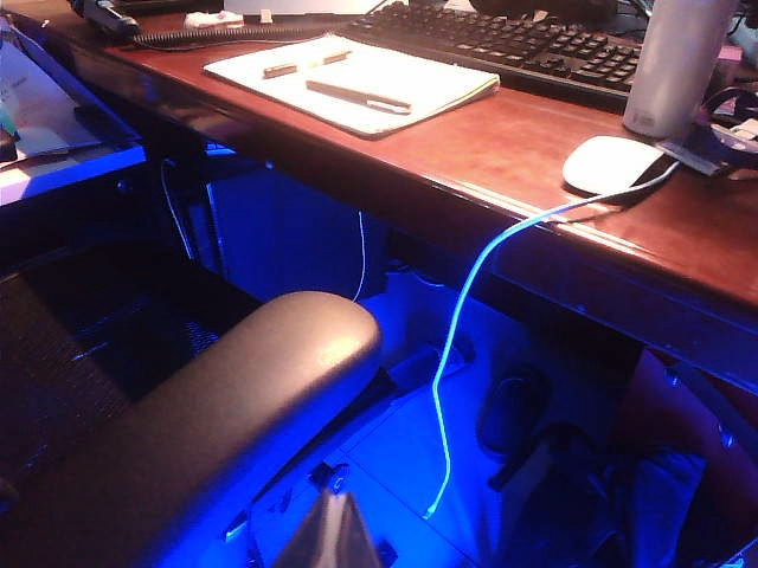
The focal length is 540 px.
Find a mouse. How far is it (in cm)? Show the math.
Position in the image: (606, 165)
Edges: (563, 165), (651, 165)
Size in the image = 651 - 563 = 88 px
True size ~ 7.0 cm
Depth = focal length * true size / size in the image = 540 * 7.0 / 88 = 43.0 cm
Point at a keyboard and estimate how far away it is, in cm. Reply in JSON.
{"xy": [553, 59], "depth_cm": 64.8}
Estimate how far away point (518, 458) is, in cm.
113.4
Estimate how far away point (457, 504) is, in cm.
107.2
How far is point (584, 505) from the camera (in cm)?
78.8
